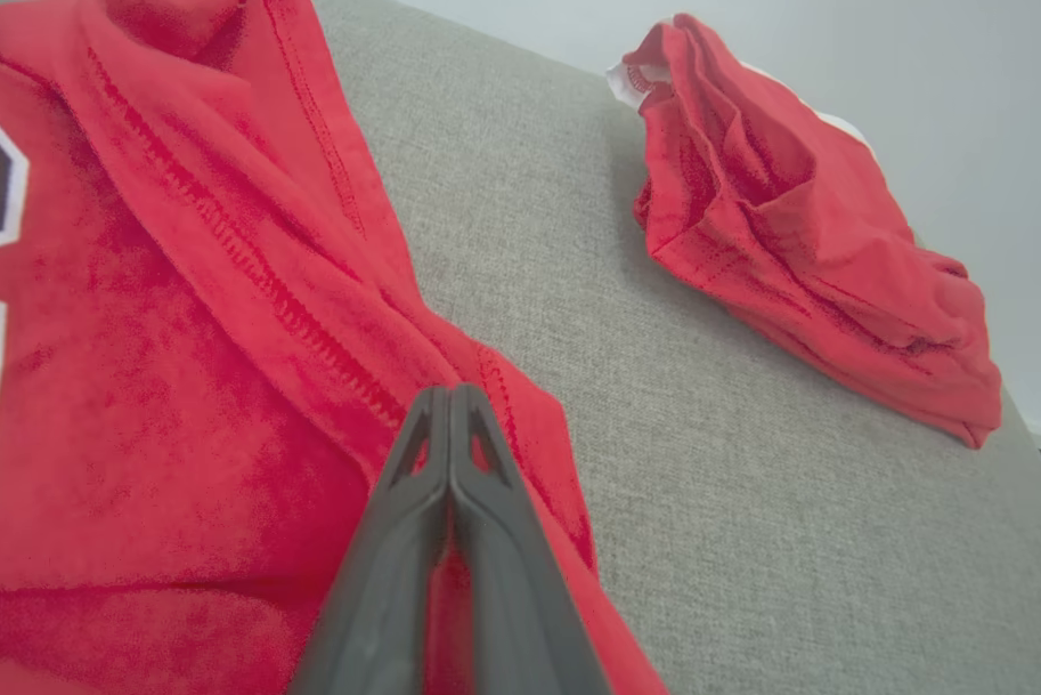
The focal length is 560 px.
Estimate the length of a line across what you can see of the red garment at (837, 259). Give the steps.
True size ≈ 16.1 cm
Edges: (641, 114), (999, 380)
Apparent size = √((999 - 641)² + (380 - 114)²) = 446 px
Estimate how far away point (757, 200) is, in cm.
17.8
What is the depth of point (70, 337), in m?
0.119
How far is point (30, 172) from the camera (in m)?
0.130
